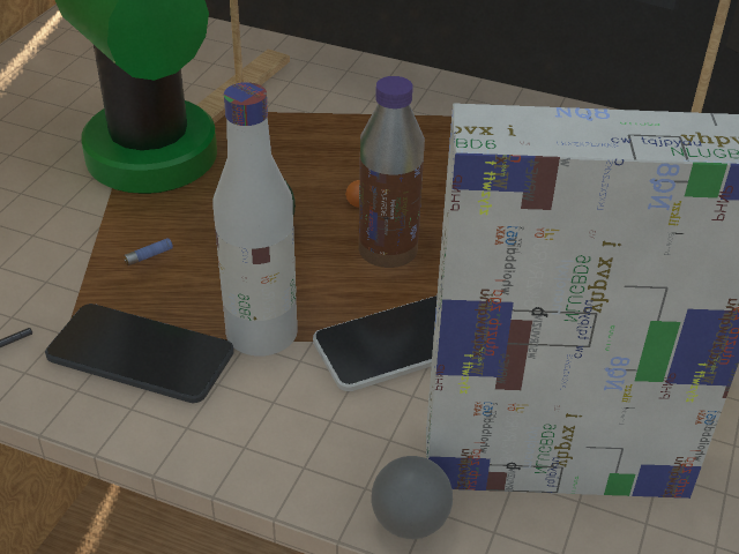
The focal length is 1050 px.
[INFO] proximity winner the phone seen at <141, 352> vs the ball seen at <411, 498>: The ball
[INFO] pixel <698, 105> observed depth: 0.91 metres
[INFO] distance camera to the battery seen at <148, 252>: 0.95 metres
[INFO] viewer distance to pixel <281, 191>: 0.78 metres
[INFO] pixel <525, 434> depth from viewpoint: 0.72 metres
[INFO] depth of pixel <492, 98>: 1.17 metres
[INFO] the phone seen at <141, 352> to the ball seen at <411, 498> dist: 0.28 metres
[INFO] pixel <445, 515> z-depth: 0.71 metres
